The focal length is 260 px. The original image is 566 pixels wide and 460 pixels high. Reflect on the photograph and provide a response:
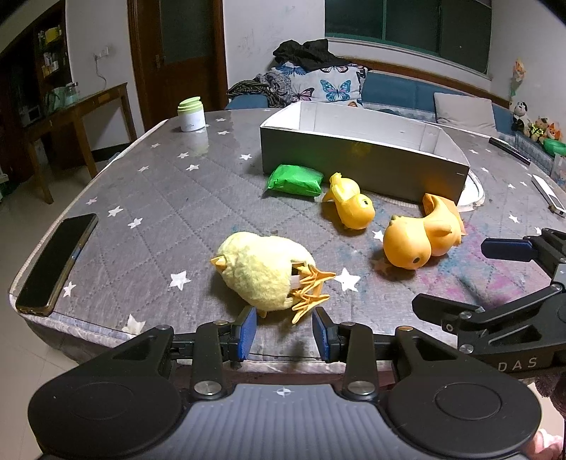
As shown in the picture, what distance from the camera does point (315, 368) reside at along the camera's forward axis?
174 millimetres

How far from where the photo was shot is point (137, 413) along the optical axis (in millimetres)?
44

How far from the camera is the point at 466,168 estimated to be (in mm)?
260

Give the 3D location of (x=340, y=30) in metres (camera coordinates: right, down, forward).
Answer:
(0.555, -2.200, 1.922)

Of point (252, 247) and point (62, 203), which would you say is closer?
point (252, 247)

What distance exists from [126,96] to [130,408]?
8.813ft

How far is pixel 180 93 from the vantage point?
2.021 metres

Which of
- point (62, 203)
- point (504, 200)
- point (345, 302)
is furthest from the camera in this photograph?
point (62, 203)

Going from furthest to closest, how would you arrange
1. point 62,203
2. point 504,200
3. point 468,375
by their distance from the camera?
point 62,203
point 504,200
point 468,375

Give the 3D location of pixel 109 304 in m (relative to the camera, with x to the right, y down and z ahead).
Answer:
(-0.166, 0.052, 0.204)

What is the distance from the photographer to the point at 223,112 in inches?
26.47

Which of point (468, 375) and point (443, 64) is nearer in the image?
point (468, 375)

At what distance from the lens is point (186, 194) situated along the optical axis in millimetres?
338

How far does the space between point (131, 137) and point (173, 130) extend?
2.138 m

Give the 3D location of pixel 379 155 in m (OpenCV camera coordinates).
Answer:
(0.115, -0.113, 0.292)

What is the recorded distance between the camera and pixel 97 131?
2.034m

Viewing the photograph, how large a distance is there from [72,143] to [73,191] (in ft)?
2.675

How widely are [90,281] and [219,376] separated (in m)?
0.247

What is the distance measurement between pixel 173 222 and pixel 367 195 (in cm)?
24.5

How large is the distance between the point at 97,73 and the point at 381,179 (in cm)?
278.8

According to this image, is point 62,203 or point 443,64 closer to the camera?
point 62,203

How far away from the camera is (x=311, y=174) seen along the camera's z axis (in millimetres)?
317

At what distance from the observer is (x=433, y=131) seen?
393 millimetres
